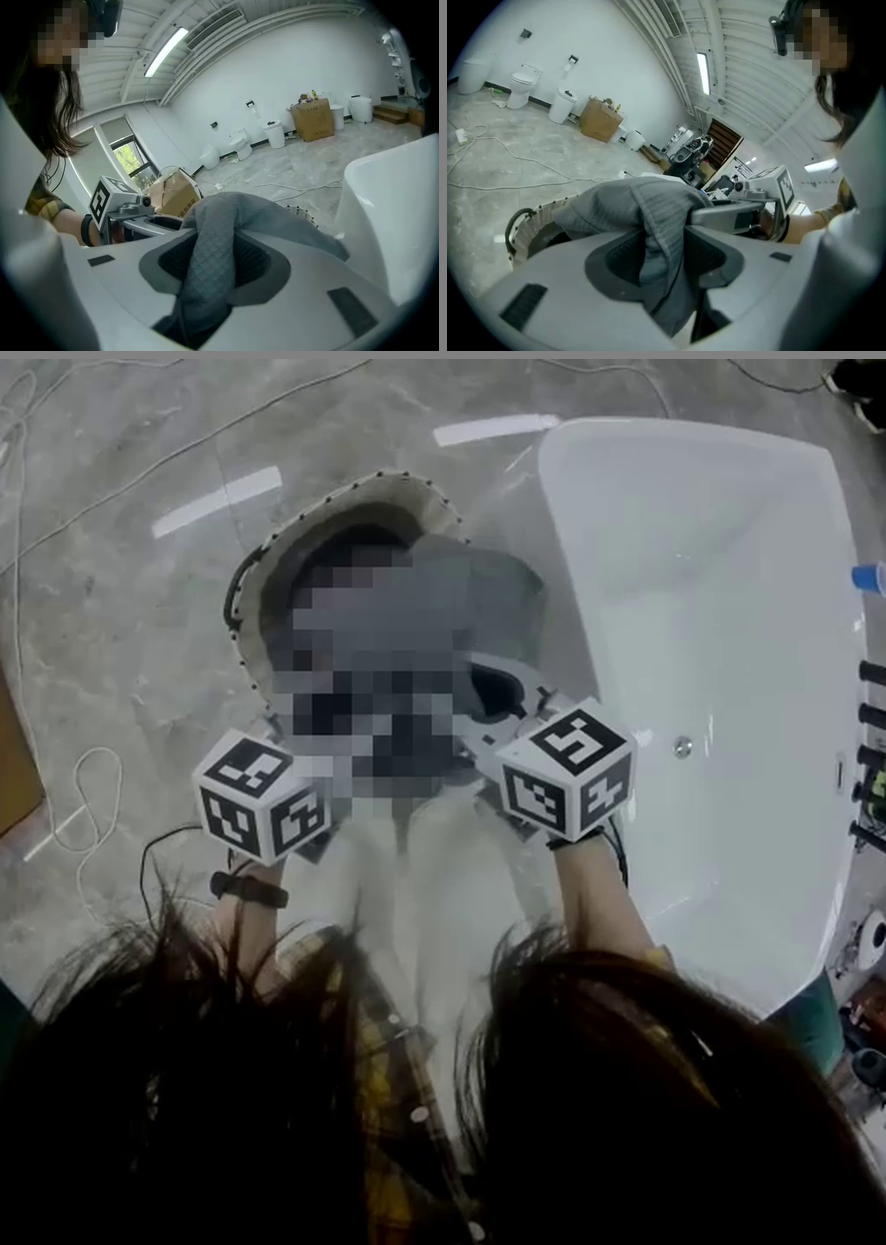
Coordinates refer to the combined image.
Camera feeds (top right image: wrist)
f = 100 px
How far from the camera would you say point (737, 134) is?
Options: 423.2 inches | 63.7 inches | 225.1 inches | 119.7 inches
119.7 inches
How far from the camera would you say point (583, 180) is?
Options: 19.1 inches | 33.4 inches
33.4 inches
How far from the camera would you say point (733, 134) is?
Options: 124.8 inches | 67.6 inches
124.8 inches
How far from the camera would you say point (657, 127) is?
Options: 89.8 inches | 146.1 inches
146.1 inches
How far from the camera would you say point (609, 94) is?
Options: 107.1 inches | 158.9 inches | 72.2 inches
72.2 inches
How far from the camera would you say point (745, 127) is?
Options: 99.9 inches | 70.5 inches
99.9 inches
